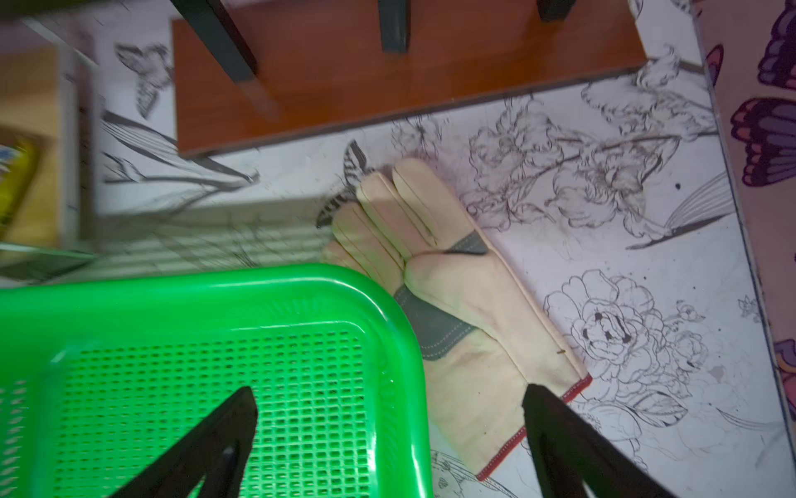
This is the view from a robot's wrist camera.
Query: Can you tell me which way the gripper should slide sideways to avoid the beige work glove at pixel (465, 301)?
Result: left
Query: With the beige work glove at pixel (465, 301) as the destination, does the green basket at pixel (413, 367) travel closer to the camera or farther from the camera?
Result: farther
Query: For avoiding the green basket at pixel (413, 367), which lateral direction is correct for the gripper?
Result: left
